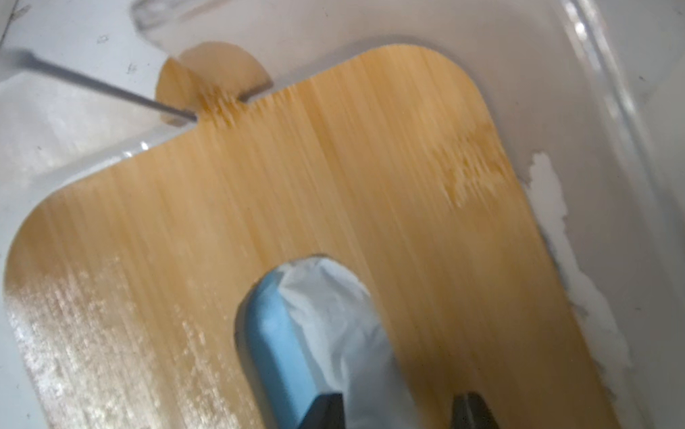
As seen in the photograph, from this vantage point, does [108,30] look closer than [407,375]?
No

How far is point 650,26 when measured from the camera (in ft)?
0.48

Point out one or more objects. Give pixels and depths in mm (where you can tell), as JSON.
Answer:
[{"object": "slotted bamboo plate", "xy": [304, 177], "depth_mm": 94}, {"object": "clear tissue box", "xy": [540, 61]}]

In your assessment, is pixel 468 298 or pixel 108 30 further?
pixel 108 30

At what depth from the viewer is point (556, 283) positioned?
9.1 cm

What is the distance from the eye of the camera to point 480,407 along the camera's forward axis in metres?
0.09

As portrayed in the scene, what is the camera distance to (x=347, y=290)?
95mm

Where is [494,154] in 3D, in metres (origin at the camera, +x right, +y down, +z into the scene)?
(0.032, -0.012, 0.091)

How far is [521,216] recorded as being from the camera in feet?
0.30

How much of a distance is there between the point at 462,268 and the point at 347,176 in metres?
0.03

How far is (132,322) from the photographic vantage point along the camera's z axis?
0.322ft

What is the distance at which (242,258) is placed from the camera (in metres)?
0.10

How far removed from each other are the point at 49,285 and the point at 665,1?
19.9cm

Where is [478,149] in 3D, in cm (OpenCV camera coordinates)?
(2.9, -1.3, 9.1)

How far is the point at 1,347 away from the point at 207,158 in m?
0.13

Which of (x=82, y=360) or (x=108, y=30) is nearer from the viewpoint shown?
(x=82, y=360)

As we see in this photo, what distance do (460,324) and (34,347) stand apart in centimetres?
8.5

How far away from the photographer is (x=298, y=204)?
9.5 centimetres
